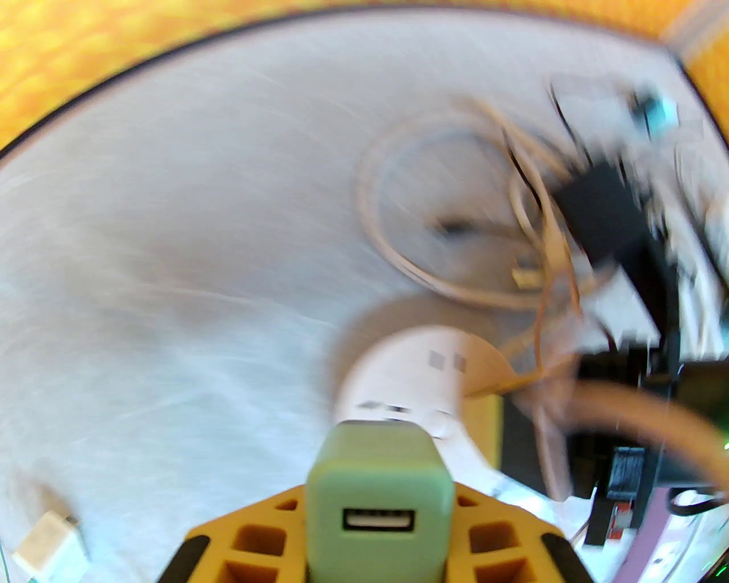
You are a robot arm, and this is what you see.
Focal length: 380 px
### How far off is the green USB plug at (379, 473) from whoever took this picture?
5.9 centimetres.

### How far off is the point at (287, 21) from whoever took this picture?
25.9 centimetres.

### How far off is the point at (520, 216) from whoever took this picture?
23.4 centimetres.

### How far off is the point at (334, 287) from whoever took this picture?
22.0 centimetres.

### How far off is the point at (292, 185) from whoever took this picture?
22.7 centimetres.

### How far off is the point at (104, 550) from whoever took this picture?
17.6 centimetres.

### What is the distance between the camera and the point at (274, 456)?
20.2 centimetres.

